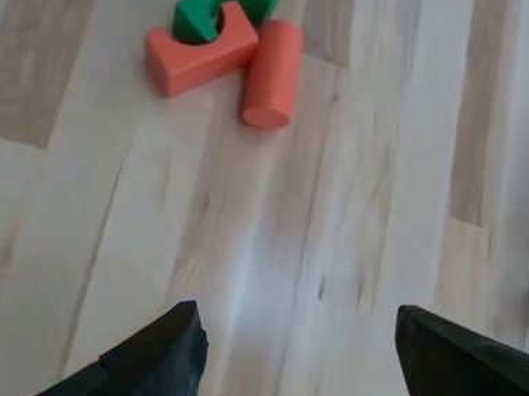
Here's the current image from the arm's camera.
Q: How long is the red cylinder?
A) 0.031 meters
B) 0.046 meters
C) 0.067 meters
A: C
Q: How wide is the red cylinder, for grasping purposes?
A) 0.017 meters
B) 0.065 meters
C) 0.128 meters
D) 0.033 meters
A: D
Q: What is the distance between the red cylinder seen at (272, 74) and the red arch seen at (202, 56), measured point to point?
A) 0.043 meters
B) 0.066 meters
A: A
